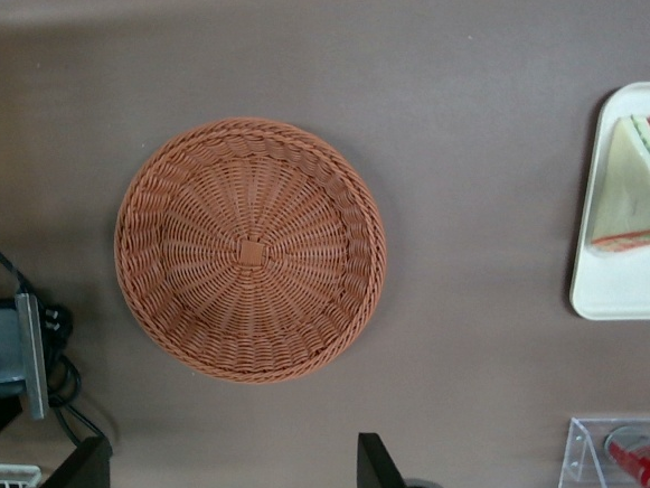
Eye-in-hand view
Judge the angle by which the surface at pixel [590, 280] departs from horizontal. ~2°
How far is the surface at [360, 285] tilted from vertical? ~33°
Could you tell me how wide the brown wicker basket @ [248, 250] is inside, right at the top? ~27.7 centimeters
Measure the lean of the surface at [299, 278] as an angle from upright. ~88°
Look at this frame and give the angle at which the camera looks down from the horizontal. ~78°
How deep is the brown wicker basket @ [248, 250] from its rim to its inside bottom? ~4.7 centimeters
